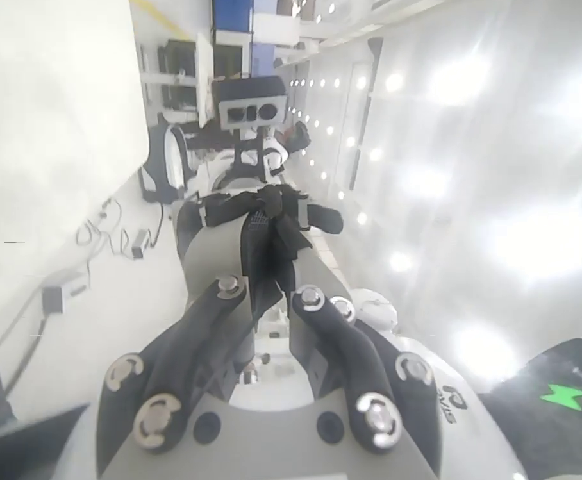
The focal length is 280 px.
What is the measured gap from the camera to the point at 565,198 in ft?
10.51

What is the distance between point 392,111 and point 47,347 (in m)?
6.16

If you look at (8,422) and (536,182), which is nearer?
(8,422)

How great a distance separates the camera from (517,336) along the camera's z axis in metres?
3.69

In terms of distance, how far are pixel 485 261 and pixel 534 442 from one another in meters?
4.17

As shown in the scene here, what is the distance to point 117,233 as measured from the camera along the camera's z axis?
1990 mm

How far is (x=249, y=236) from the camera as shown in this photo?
0.408ft

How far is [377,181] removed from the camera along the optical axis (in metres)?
6.05

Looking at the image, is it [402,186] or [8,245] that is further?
[402,186]

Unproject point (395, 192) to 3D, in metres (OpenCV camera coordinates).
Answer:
(1.981, -0.950, 5.577)

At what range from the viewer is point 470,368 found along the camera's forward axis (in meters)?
4.26

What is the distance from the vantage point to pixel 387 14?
521.9 cm

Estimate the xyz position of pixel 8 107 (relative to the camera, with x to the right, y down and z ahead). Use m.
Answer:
(-0.305, -0.144, 0.282)

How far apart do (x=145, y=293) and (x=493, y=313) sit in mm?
4218

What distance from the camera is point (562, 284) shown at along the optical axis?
3.26 meters

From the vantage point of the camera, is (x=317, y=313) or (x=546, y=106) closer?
(x=317, y=313)

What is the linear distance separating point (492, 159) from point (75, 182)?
4.67 metres

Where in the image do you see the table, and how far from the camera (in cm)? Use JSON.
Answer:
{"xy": [9, 48], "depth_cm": 27.9}
